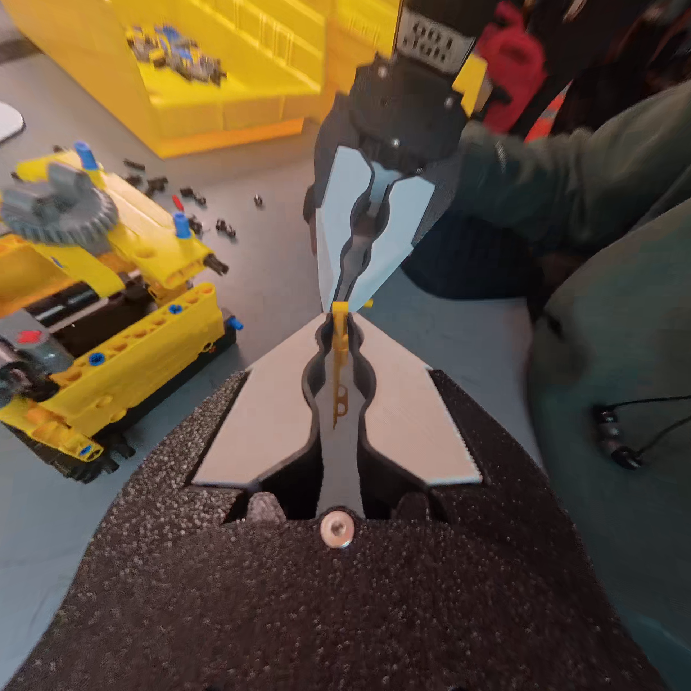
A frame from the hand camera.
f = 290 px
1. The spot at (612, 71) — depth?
about 233.4 cm
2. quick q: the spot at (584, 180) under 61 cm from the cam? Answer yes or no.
yes
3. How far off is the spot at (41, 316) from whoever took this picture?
about 8.3 cm
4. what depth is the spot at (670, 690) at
about 15.6 cm
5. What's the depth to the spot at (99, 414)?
about 11.7 cm
